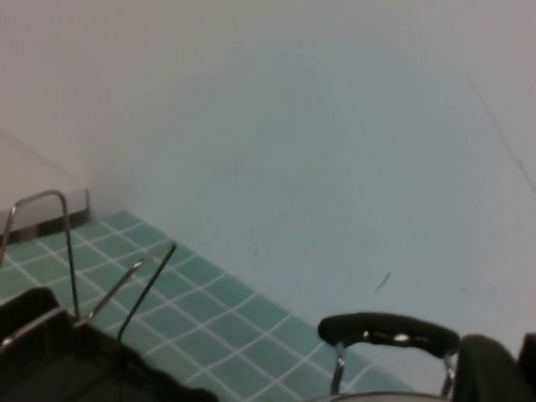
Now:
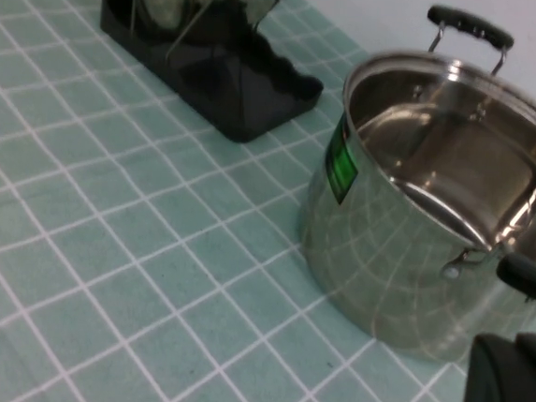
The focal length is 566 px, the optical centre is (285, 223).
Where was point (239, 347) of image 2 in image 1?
out of view
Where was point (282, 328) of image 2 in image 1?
out of view
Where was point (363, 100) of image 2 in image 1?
out of view
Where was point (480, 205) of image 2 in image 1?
out of view
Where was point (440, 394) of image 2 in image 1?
out of view
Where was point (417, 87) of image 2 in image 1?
out of view
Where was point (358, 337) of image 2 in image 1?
out of view
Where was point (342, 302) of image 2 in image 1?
out of view
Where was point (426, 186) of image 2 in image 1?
out of view
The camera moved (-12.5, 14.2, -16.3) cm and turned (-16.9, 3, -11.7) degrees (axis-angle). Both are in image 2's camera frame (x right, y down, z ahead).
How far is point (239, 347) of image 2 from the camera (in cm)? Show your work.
Match in image 1: out of view, so can't triangulate
Depth by eye ~ 38.7 cm
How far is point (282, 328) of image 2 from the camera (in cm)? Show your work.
Match in image 1: out of view, so can't triangulate
Depth by eye ~ 40.9 cm
